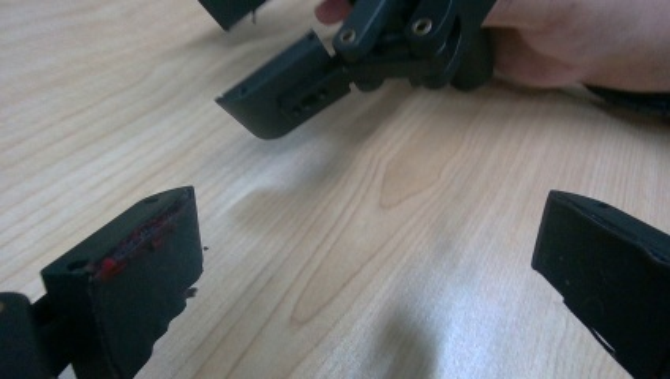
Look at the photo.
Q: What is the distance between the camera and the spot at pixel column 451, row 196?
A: 152 mm
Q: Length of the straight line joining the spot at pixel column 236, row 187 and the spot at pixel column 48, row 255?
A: 63 mm
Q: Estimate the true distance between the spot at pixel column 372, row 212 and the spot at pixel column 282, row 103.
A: 58 mm
